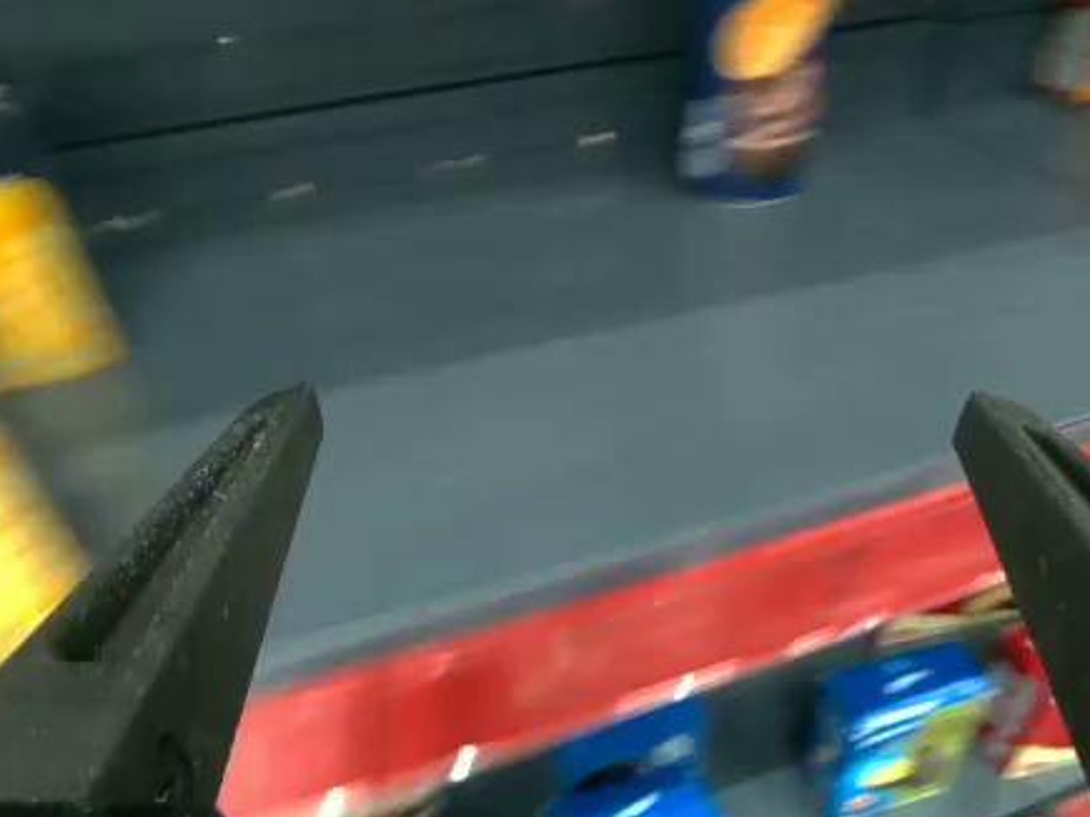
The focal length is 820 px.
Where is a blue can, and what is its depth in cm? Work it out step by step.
Position in the image: (755, 78)
Opposite edges: (687, 88), (821, 105)
Apparent size = √((821 − 687)² + (105 − 88)²) = 135 px
Physical size ≈ 6.6 cm
Distance from the camera = focal length × physical size ÷ apparent size = 820 × 6.6 ÷ 135 = 40.1 cm
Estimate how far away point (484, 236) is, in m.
0.41
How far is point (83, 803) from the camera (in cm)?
6.4
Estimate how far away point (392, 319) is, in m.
0.35
